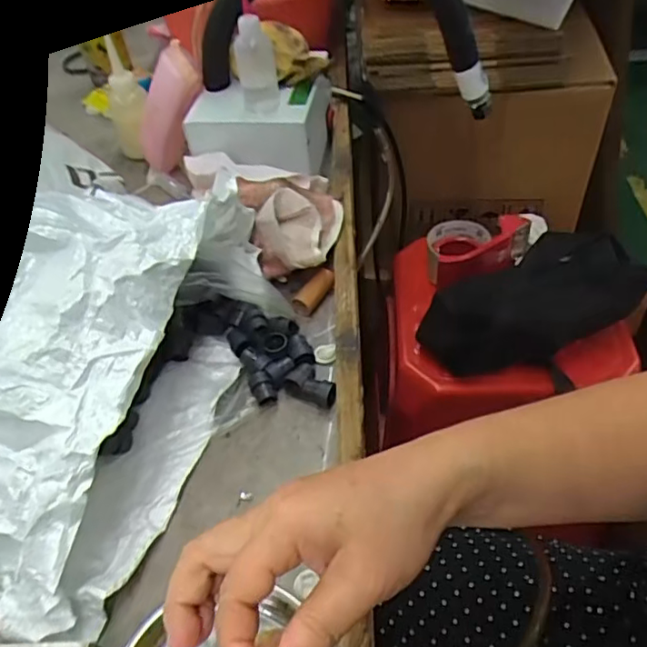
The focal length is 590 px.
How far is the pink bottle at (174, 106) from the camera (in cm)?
66.8
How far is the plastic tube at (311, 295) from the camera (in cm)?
55.0
